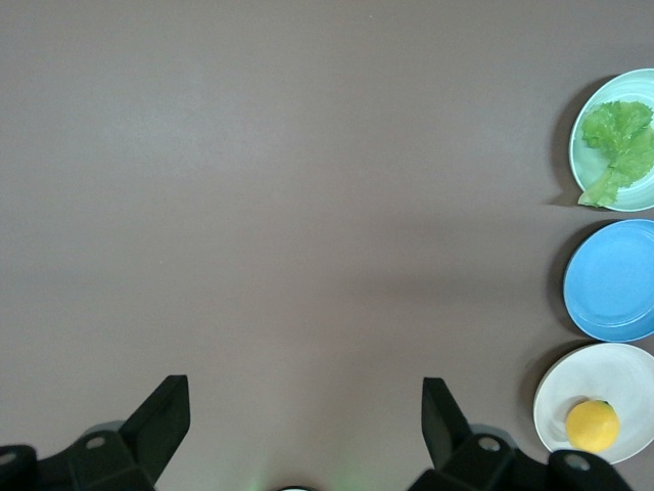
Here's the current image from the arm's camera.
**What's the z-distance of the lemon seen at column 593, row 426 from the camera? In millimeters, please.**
629

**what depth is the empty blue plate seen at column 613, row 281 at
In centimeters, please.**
62.4

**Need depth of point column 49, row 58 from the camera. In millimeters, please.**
552

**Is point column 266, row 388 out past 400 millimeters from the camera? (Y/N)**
Y

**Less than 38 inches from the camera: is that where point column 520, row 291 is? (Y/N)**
Y

